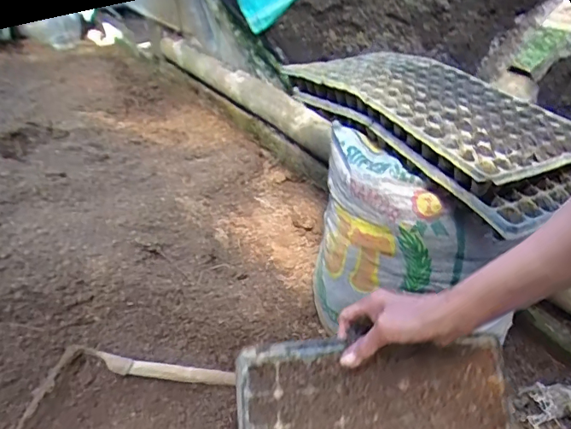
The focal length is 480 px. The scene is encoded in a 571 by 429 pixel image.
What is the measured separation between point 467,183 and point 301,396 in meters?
0.34

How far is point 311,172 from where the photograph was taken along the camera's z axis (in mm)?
1385

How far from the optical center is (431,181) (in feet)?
2.27

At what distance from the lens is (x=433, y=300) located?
1.483 feet

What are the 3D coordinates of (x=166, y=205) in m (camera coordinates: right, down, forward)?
(-0.274, -0.021, 1.112)

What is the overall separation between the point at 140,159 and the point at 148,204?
0.42 meters

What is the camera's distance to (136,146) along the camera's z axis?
159.2 cm

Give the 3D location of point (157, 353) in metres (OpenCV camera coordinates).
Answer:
(-0.211, 0.229, 0.799)

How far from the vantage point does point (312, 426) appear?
472 mm

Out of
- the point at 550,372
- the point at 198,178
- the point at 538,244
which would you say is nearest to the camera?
the point at 538,244

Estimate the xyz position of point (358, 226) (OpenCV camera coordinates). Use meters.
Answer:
(0.116, 0.018, 0.752)

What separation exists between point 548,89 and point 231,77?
0.96 m

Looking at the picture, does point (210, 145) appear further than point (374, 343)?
Yes

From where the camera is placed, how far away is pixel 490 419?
1.515ft

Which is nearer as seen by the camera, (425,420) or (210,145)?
(425,420)

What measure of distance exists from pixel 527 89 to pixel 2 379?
7.799ft

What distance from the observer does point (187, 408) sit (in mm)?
775

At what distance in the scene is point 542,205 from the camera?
24.90 inches

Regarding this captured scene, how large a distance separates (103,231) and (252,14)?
673mm

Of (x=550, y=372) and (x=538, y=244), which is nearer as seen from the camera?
(x=538, y=244)

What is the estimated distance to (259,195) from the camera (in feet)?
4.48

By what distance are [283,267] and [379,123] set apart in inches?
18.25

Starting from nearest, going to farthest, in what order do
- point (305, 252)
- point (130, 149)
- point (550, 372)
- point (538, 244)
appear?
point (538, 244) → point (550, 372) → point (305, 252) → point (130, 149)
